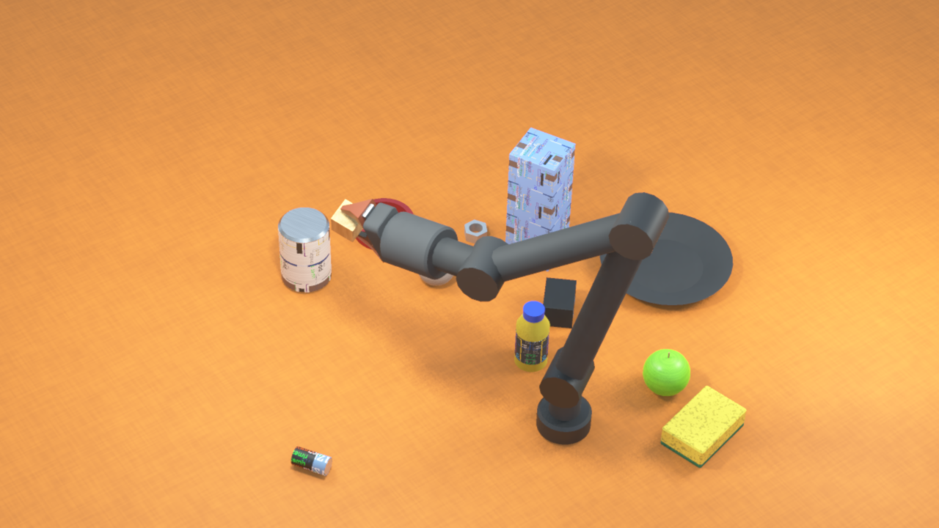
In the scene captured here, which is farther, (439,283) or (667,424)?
(439,283)

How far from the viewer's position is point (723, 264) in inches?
118.11

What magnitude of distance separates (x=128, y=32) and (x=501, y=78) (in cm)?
63.5

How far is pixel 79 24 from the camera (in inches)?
134.04

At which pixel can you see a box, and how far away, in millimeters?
(560,301), 2906 millimeters

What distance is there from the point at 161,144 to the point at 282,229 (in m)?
0.39

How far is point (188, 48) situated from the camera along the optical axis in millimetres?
3366

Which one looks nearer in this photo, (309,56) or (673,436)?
(673,436)

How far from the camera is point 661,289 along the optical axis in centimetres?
297.8

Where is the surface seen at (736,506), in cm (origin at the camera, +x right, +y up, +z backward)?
(35.6, -32.4, -269.6)

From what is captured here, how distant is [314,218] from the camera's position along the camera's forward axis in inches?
114.88

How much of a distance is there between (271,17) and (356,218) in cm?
90.1

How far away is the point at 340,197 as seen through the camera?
3.11 meters

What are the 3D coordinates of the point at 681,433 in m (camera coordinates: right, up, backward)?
(0.288, -0.230, -2.740)

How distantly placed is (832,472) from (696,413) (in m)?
0.20

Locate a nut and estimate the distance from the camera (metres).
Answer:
[473,228], 3.059 metres

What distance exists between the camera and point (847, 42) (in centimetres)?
341.1

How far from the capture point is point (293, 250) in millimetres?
2901

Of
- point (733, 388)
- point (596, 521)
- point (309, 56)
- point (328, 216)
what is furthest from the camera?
point (309, 56)
